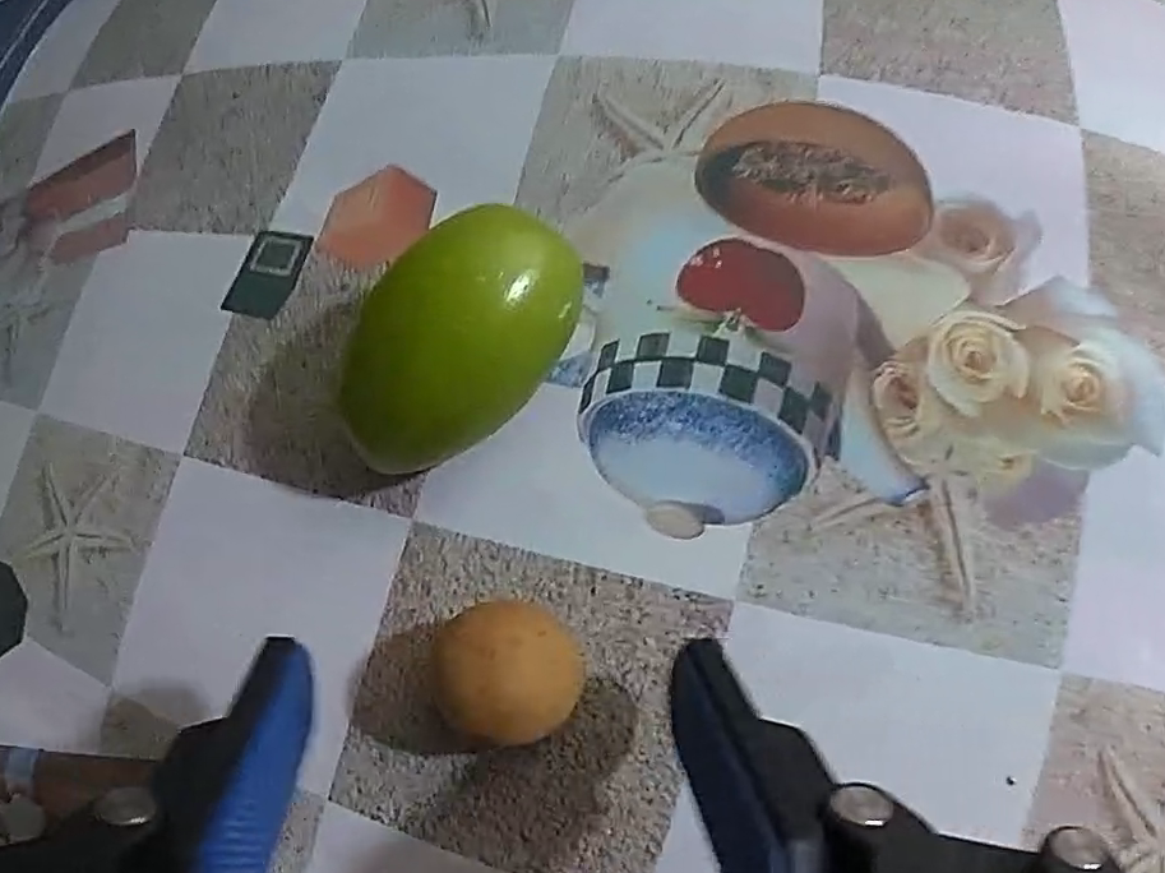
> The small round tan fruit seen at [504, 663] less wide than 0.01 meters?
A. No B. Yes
A
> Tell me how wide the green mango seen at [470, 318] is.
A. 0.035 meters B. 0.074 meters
A
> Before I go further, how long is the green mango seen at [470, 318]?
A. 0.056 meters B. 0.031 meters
A
